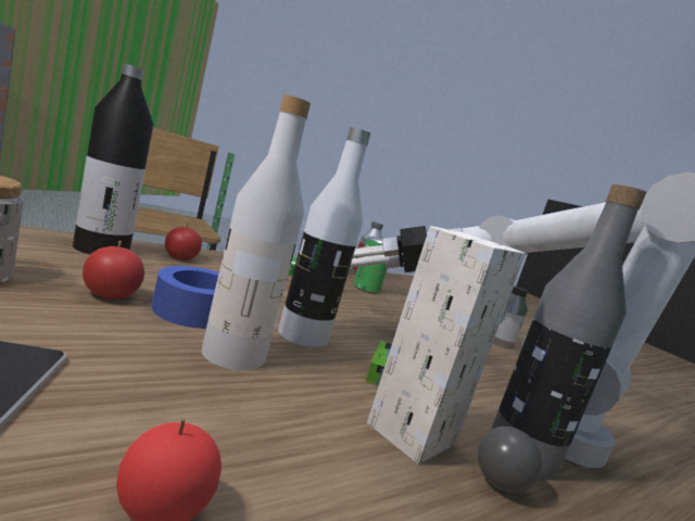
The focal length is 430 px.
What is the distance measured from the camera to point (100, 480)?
0.288m

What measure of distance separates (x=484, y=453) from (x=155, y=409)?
0.978ft

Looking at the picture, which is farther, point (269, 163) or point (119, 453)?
point (269, 163)

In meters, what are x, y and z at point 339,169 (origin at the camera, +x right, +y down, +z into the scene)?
(-0.011, -0.122, 0.576)

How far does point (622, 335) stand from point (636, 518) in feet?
0.581

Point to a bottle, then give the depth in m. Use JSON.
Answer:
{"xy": [571, 337], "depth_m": 0.411}

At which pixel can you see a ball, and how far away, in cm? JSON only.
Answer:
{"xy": [509, 459], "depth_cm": 37.8}

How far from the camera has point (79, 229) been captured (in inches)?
27.78

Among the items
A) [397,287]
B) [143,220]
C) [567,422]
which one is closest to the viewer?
[567,422]

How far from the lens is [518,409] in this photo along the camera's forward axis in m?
0.441

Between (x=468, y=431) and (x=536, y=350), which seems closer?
(x=536, y=350)

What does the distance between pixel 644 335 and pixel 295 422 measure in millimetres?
385

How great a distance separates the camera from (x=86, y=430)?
12.91 inches

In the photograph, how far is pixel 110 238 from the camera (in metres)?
0.713

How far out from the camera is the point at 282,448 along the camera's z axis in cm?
37.1

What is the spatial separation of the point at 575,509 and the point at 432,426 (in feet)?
0.518

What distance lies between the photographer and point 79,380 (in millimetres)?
384

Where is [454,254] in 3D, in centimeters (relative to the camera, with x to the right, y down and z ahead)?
(9.7, -0.5, 38.8)

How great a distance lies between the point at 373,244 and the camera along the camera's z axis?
95.8 centimetres
